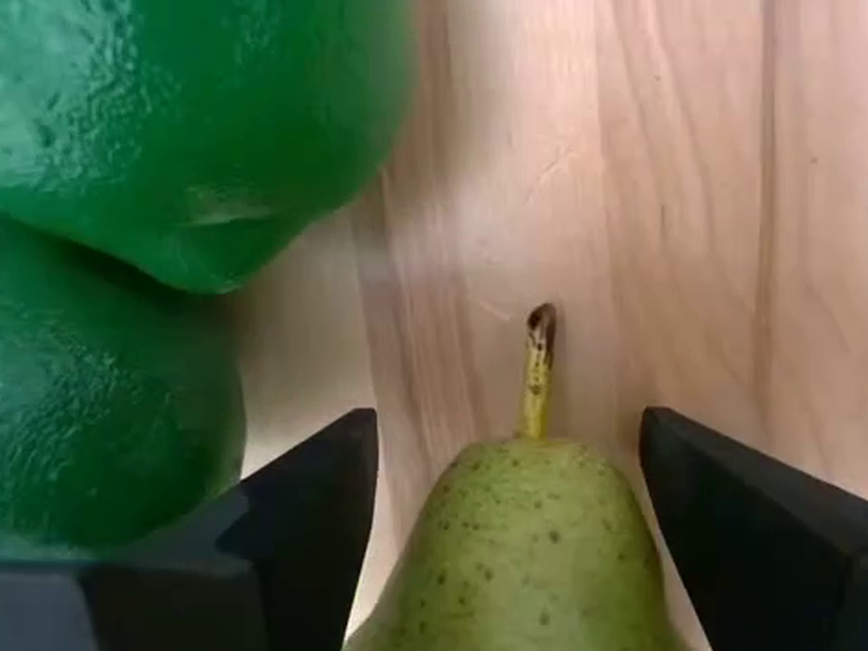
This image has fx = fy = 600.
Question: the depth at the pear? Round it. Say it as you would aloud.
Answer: seven centimetres

